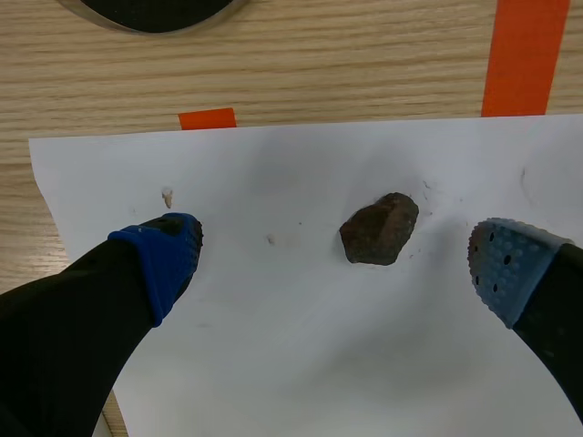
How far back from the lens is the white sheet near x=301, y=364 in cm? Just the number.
17.6
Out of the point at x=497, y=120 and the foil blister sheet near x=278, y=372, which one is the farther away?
Not in the image
